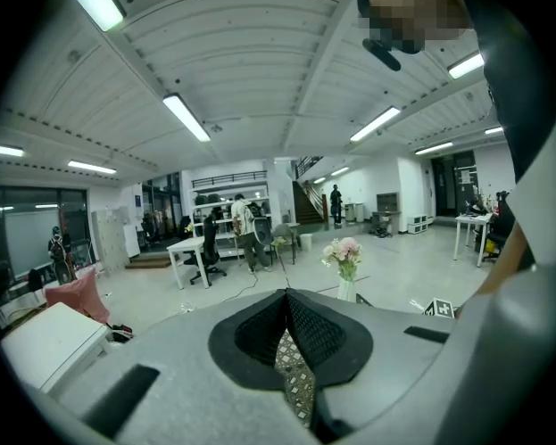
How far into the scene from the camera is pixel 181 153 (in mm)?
2845

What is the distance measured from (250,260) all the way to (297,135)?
3.047m

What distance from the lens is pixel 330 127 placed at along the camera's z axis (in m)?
2.568

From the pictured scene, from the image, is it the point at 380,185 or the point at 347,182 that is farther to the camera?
the point at 347,182

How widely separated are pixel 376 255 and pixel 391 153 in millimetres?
3238

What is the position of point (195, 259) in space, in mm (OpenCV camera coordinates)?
(-1409, 633, 2053)

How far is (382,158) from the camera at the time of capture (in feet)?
11.318

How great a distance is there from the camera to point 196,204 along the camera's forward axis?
10.028 feet

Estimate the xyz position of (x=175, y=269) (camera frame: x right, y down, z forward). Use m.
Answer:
(-1.712, 0.782, 1.883)

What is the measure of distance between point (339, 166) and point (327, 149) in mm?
1495

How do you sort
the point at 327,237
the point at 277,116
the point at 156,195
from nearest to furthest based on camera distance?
the point at 277,116 → the point at 327,237 → the point at 156,195

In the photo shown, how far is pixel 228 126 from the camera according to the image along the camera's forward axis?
2.248 meters

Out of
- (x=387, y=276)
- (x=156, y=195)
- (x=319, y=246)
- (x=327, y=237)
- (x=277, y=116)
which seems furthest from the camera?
(x=156, y=195)

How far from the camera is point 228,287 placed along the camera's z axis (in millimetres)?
1946

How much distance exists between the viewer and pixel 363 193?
14.706 feet

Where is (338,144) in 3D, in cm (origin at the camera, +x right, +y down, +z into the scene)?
(177.1, -232.4, 345.2)

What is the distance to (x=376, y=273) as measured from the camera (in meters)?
1.730

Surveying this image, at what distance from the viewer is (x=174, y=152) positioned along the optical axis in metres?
2.682

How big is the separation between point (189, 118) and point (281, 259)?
2.953 m

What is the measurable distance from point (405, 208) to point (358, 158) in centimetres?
248.7

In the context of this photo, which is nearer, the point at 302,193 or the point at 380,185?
the point at 380,185

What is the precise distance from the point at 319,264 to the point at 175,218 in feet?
19.396
